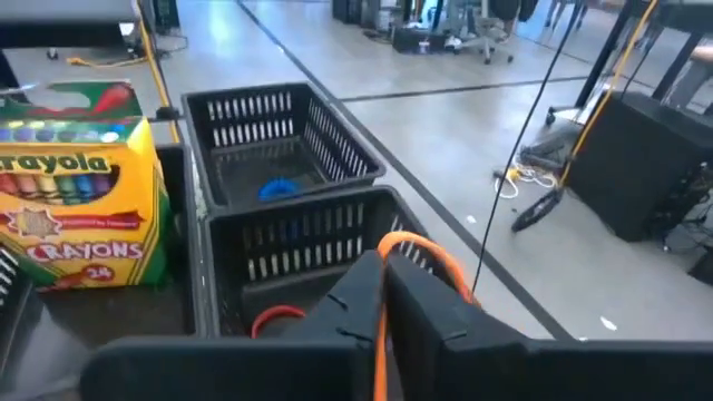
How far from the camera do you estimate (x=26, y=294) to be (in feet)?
0.641

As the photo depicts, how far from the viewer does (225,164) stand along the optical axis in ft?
1.024

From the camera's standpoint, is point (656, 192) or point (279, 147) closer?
point (279, 147)

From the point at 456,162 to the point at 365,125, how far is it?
694 mm

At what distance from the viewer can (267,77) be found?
10.093 feet

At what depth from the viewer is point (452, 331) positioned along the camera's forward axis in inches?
2.39

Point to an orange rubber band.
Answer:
(429, 262)

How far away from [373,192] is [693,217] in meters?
2.404

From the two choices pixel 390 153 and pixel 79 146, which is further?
pixel 390 153

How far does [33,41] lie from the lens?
61.9cm

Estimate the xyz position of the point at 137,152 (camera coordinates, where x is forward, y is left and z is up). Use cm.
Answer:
(16.2, 9.8, 2.3)

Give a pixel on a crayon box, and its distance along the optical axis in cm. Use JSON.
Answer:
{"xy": [79, 212], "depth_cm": 17.1}

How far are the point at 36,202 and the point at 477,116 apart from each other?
3041 mm

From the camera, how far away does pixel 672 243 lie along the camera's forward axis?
1.833 m

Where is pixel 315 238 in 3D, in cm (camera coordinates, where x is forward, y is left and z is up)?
(22.2, 2.3, -2.2)

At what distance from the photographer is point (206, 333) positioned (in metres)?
0.138

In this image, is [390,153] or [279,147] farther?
[390,153]

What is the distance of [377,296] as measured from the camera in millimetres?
74

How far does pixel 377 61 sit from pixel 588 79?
190.2 centimetres
